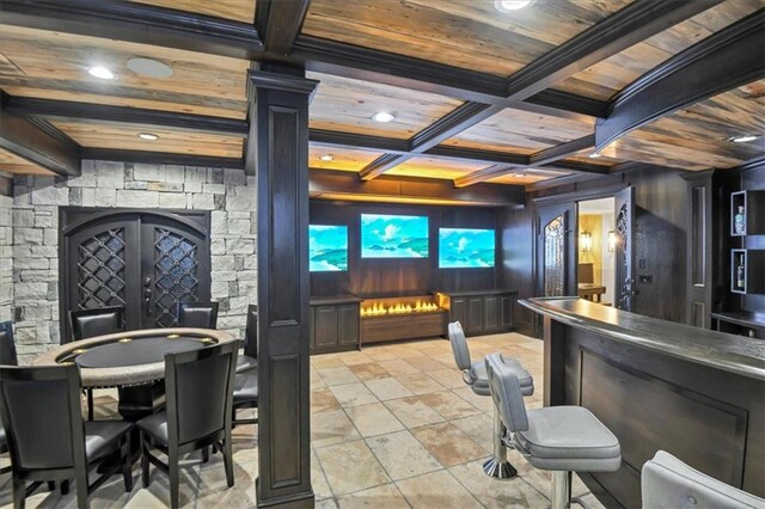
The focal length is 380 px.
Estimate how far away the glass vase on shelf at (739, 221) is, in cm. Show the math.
Edges: (741, 206), (737, 236)
Actual size ≈ 30.1 cm
Size in the image = sqrt((741 - 737)^2 + (236 - 206)^2) = 30 px
Distance = focal length * actual size / size in the image = 380 * 30.1 / 30 = 381.3 cm
